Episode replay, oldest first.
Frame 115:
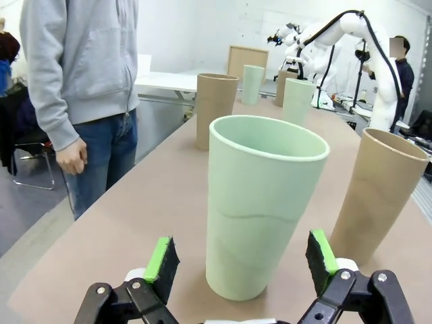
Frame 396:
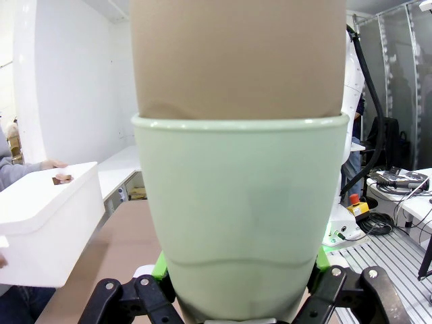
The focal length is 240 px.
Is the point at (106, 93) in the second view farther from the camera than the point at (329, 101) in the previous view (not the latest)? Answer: Yes.
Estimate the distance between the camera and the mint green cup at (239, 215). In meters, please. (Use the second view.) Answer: 0.07 m.
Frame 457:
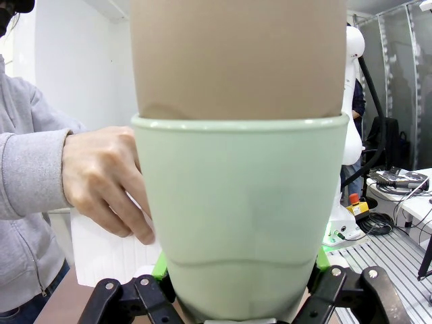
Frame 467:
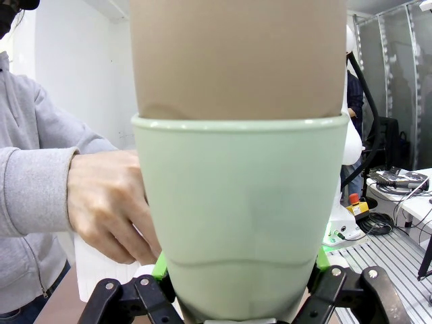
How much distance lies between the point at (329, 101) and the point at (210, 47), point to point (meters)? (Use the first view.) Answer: 2.14 m.
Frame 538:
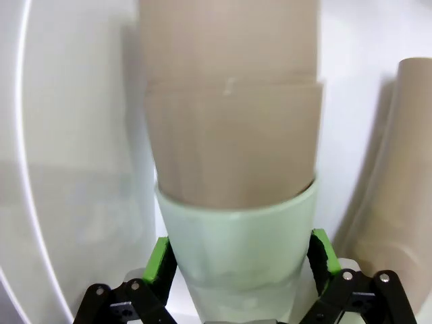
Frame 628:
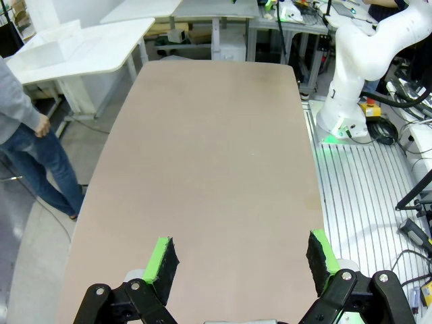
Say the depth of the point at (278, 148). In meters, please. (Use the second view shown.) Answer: 0.06 m.
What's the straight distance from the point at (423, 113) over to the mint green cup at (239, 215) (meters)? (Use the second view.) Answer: 3.42 m.
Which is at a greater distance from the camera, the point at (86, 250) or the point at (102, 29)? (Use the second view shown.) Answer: The point at (102, 29).
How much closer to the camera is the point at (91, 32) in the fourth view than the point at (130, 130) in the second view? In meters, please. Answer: 1.00 m.
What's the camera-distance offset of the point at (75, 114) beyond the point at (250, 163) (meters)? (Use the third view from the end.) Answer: 1.99 m.
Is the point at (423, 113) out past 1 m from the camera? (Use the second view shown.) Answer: Yes.
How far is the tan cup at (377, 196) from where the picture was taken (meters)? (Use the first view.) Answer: 0.22 m.
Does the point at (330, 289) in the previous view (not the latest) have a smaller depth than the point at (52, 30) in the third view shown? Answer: Yes.
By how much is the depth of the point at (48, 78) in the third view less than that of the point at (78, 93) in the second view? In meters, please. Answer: 0.52 m.
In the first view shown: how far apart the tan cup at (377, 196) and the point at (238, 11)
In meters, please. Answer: 3.70 m.
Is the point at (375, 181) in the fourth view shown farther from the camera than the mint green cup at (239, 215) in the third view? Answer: Yes.
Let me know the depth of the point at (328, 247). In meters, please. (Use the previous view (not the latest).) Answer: 0.11 m.
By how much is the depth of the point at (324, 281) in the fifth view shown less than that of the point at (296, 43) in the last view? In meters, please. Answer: 2.28 m.
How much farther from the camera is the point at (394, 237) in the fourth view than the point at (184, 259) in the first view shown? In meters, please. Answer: 0.46 m.
